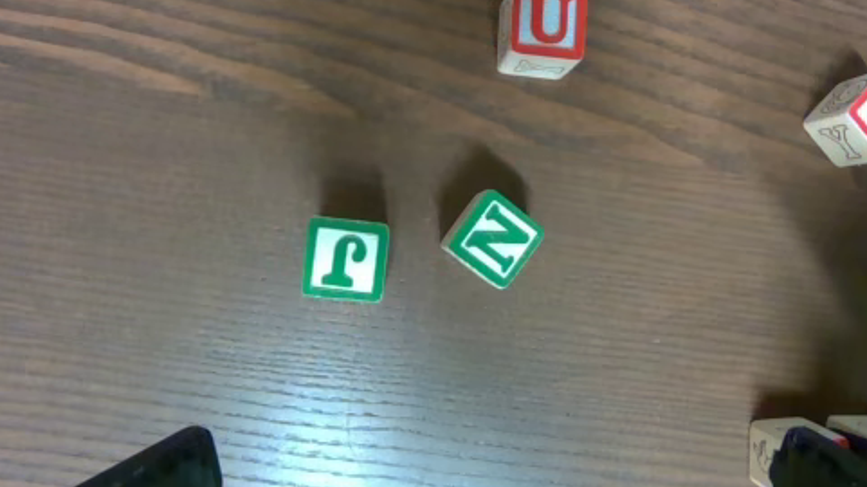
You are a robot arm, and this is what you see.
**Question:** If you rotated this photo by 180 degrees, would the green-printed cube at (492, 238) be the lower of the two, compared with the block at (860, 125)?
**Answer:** no

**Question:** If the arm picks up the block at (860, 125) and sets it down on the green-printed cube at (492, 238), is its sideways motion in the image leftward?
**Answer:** yes

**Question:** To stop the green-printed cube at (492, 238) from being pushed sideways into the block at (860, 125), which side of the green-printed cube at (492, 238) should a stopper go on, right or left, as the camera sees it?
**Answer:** right

